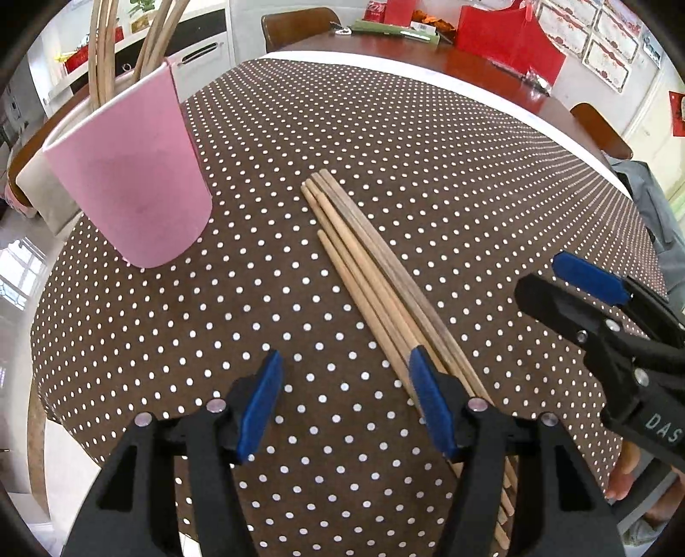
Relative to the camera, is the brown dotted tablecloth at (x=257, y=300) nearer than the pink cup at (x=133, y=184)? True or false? false
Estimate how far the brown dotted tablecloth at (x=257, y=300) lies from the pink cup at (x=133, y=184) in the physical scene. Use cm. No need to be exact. 9 cm
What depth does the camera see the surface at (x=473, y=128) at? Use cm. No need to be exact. 25 cm
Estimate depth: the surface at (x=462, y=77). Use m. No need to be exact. 0.35 m
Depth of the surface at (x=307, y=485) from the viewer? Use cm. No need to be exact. 10 cm
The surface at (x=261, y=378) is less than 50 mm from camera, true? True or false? false
